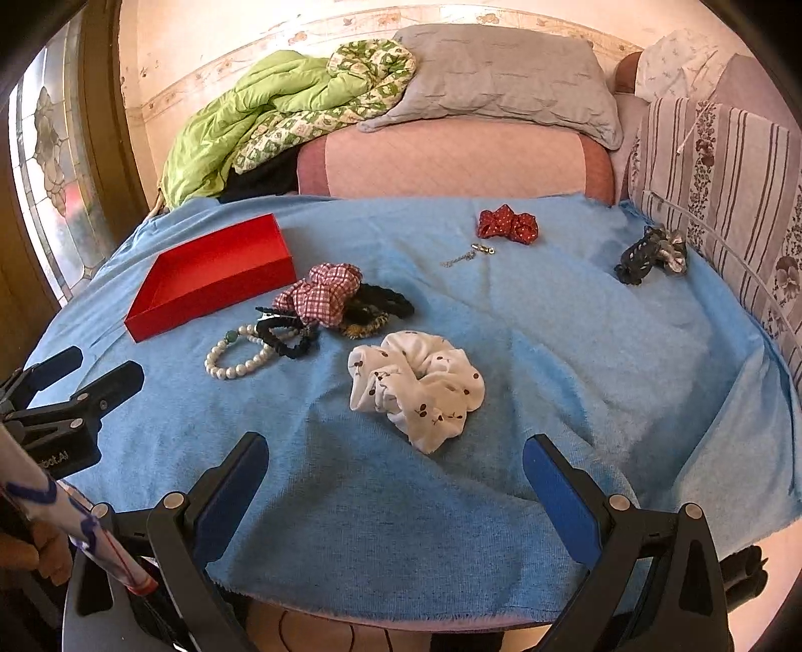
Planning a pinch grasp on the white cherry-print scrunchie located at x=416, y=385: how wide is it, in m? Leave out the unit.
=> 0.080
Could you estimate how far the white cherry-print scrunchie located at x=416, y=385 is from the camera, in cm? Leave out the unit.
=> 15.4
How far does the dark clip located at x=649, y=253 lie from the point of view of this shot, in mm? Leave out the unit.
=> 307
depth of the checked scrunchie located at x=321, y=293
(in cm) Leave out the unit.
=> 24.3
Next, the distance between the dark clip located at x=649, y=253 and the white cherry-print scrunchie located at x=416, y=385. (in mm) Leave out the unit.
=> 405
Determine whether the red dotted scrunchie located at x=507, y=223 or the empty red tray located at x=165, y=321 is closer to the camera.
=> empty red tray
